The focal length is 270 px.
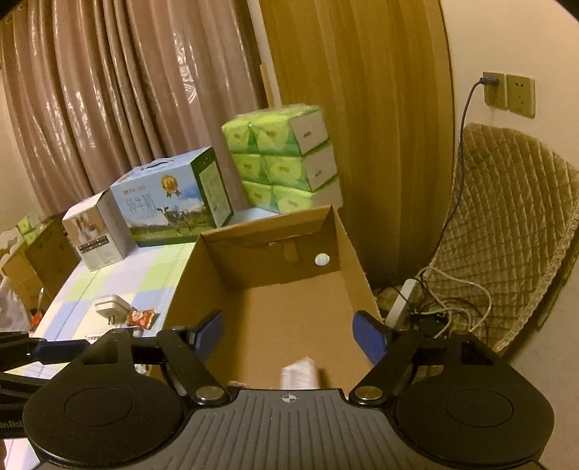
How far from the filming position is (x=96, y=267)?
2.109 feet

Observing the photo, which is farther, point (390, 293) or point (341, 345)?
point (390, 293)

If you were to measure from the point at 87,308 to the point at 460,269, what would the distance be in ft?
3.228

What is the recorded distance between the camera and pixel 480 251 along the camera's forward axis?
0.567m

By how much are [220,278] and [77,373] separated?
400mm

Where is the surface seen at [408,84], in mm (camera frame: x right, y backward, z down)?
(317, -570, -441)

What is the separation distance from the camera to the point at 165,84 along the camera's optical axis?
115.8 centimetres

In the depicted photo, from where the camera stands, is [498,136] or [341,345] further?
[498,136]

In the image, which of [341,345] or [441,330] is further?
[441,330]

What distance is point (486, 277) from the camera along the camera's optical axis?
54.2 cm

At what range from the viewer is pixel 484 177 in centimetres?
51.2

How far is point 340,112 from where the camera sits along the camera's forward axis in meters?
0.605

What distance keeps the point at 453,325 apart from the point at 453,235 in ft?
0.850

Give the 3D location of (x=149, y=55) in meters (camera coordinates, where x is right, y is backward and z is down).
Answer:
(-0.741, -1.033, -1.051)

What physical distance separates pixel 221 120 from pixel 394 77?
102.0 centimetres

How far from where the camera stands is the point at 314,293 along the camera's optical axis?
433 mm

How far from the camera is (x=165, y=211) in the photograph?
0.606m

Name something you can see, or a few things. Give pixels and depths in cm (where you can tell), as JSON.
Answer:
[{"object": "box", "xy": [358, 275]}, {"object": "carton", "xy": [300, 372], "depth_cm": 30.2}]
